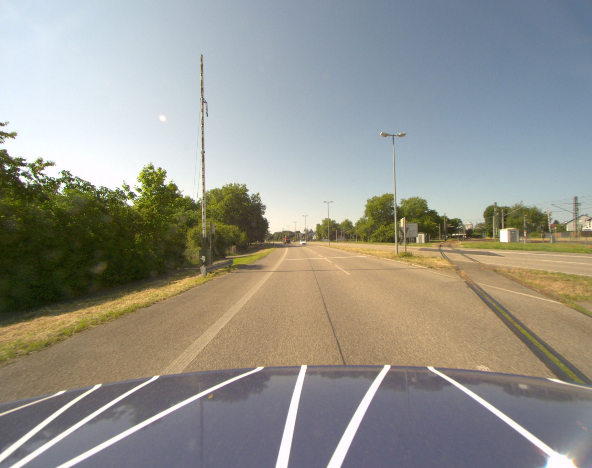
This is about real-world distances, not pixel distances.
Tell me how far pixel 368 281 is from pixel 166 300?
22.9 ft

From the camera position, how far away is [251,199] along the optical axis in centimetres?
6321

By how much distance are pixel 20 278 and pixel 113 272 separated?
15.6 ft

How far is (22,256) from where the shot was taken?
8.68 m

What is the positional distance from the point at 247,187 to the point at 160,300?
59428mm

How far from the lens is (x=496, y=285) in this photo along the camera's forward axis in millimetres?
8079

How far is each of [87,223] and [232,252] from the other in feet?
89.2

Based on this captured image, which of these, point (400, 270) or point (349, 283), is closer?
point (349, 283)

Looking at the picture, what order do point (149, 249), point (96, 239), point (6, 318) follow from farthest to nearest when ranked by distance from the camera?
point (149, 249) → point (96, 239) → point (6, 318)

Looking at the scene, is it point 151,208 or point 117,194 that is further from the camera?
point 151,208

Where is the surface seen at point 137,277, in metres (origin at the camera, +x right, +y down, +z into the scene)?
(-8.74, 2.43, 13.88)

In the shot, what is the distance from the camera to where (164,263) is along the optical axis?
1737 centimetres

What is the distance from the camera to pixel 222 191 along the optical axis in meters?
63.8

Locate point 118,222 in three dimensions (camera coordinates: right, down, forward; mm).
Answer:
(-9972, -618, 14263)

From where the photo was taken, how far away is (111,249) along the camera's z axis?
12.5 meters

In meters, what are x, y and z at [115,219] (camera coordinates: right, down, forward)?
(-10.16, -0.80, 14.34)

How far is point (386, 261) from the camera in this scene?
17.0 metres

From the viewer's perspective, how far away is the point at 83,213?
36.7ft

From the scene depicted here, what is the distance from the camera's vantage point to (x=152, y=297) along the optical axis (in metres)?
8.25

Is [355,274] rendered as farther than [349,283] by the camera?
Yes

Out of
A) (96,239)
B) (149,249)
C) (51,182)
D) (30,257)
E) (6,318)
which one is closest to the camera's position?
(6,318)

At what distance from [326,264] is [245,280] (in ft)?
24.3

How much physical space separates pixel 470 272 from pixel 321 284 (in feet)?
24.7
